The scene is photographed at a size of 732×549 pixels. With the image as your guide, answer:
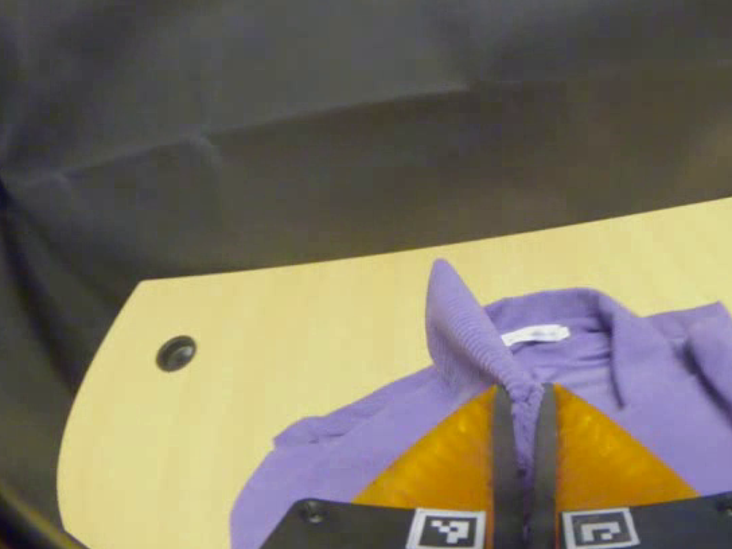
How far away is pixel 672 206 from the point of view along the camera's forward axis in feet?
1.484

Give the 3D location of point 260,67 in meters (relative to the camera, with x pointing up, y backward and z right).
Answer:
(0.242, -0.418, -0.135)

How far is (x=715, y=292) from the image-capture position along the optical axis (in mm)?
322

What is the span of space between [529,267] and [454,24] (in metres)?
0.310

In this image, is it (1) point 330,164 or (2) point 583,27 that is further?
(1) point 330,164

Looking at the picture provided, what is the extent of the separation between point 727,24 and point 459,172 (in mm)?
392

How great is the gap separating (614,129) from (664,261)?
0.607ft

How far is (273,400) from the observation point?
0.381 m

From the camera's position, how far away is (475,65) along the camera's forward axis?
381mm

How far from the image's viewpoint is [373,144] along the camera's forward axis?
45.9cm

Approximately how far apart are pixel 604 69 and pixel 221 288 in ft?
1.831

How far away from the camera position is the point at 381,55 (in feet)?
1.285

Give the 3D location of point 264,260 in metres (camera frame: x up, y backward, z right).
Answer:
(0.018, -0.594, -0.144)

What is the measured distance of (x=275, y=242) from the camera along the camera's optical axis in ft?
1.875

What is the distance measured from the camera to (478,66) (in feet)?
1.252

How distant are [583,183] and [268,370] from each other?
42.8 centimetres

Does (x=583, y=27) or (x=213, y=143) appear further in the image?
(x=213, y=143)

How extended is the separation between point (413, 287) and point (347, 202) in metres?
0.141

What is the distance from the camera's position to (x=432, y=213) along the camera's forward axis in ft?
1.673

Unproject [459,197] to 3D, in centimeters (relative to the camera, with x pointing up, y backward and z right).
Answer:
(10.3, -49.0, 10.9)
